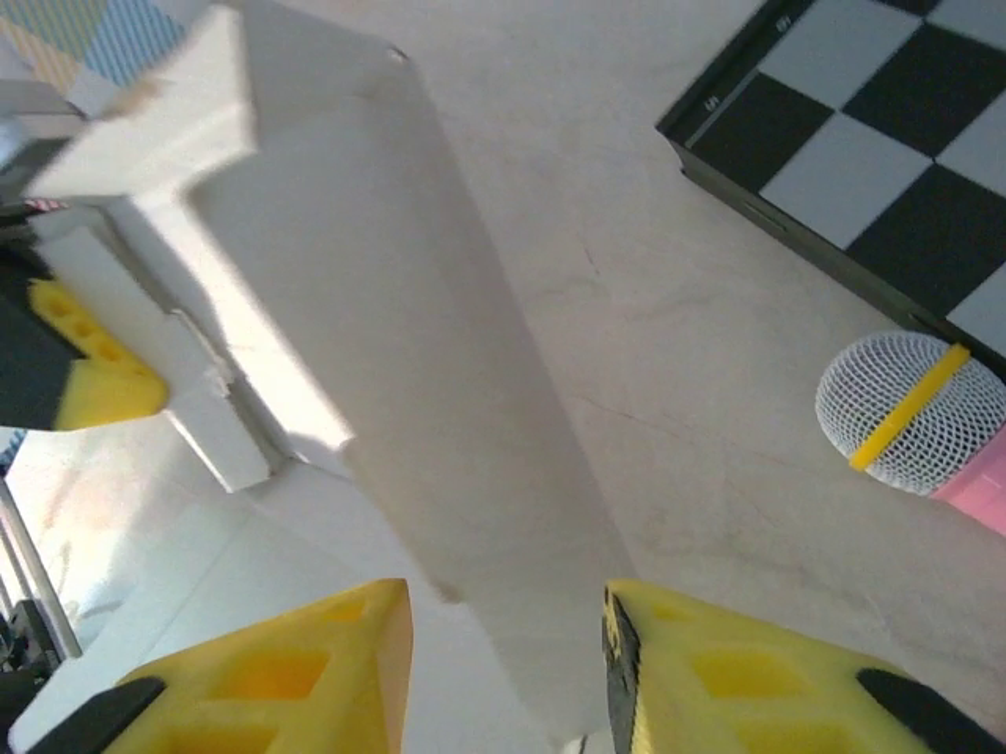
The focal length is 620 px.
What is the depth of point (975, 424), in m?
0.182
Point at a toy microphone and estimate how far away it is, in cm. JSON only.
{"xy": [912, 415], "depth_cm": 18.7}
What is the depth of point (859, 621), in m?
0.224
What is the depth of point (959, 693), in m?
0.205
